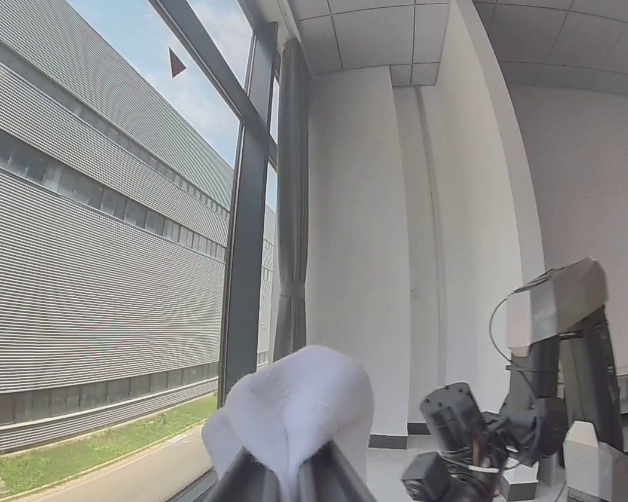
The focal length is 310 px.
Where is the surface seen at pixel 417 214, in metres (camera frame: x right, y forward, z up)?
(0.729, 2.149, 0.253)

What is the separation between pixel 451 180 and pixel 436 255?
1.828 feet

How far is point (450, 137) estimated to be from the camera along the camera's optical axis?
218.9cm

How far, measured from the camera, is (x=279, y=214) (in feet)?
5.716

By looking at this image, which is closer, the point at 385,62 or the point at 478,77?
the point at 478,77

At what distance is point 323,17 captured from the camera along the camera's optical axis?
188.1 centimetres

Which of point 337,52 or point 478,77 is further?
point 337,52

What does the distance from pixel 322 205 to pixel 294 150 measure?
447 mm

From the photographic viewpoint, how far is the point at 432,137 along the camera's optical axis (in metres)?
2.248

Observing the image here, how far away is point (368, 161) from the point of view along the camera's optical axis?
6.892 ft

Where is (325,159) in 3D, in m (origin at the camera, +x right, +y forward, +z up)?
(0.088, 2.157, 0.645)

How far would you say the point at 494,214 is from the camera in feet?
4.940

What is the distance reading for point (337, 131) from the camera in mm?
2188

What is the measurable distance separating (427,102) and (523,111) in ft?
2.890

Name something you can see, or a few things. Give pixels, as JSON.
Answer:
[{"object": "shirt", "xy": [301, 404]}]

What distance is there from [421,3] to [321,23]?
0.704 metres

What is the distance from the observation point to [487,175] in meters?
1.571
